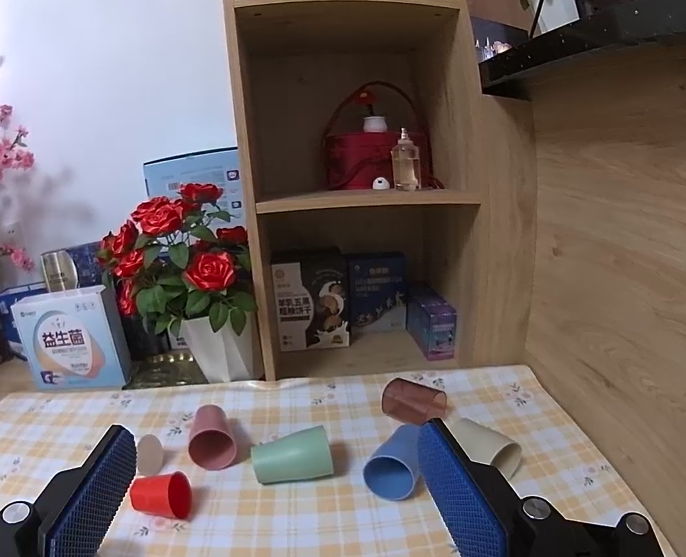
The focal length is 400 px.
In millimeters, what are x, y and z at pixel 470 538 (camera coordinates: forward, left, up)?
(75, -33, -58)

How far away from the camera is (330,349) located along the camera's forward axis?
96.0 centimetres

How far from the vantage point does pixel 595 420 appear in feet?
1.767

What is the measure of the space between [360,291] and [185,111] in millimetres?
659

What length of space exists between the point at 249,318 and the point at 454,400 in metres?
0.418

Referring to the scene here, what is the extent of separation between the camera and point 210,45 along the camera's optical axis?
883mm

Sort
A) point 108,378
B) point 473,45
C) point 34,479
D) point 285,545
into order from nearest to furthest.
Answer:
point 285,545 < point 34,479 < point 473,45 < point 108,378

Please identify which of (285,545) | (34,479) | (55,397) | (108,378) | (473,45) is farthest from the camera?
(108,378)

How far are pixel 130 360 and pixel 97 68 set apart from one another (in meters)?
0.827

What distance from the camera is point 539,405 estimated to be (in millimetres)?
652

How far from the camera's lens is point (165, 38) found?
856 millimetres

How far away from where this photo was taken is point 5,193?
2.910 ft

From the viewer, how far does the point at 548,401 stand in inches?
25.99

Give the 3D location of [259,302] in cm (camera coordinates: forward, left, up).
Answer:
(69.0, 14.7, -4.2)

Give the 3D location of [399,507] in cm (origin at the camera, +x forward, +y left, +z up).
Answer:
(44.6, -8.4, -28.9)

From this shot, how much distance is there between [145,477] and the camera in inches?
16.78

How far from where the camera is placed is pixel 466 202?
2.291ft

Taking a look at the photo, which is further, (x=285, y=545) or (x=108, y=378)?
(x=108, y=378)

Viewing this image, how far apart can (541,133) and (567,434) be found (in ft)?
1.753

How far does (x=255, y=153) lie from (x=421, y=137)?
39.5 cm

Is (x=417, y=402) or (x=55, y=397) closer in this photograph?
(x=417, y=402)

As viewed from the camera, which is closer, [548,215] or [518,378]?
[548,215]

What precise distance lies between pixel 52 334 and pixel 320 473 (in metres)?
0.710
